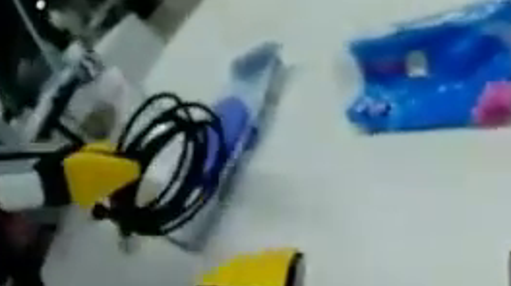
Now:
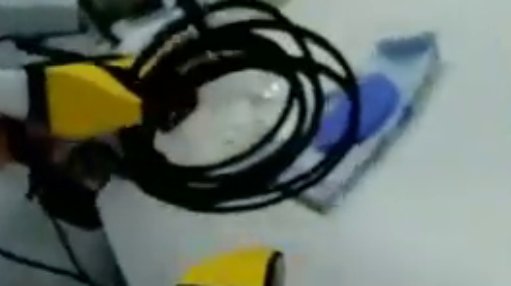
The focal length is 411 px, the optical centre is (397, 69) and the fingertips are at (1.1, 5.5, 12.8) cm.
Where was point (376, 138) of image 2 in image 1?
[228, 166]
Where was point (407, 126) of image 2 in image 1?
[254, 149]
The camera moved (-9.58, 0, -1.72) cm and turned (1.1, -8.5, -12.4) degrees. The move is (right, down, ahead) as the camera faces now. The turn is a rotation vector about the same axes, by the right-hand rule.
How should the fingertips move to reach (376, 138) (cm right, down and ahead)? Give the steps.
In image 1: (228, 166)
Lens distortion: too large to triangulate
Estimated depth ~ 37.4 cm
Right of the camera ~ -2.0 cm
Down from the camera ~ 6.4 cm
Offset = (right, down, depth) - fingertips = (-2.0, 6.4, 37.4) - (1.1, 5.5, 12.8) = (-3.1, 0.9, 24.6) cm
Is that point where the fingertips would close? no
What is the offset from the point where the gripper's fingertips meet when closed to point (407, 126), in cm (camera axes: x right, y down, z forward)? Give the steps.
In image 1: (254, 149)
Lens distortion: too large to triangulate
Estimated depth ~ 38.2 cm
Right of the camera = (x - centre x) * depth / focal length = (407 - 397) * 38.2 / 411 = 0.9 cm
Down from the camera = (y - centre y) * depth / focal length = (126 - 69) * 38.2 / 411 = 5.3 cm
Offset = (right, down, depth) - fingertips = (0.9, 5.3, 38.2) - (1.1, 5.5, 12.8) = (-0.2, -0.2, 25.4) cm
Is that point where the fingertips would close? no
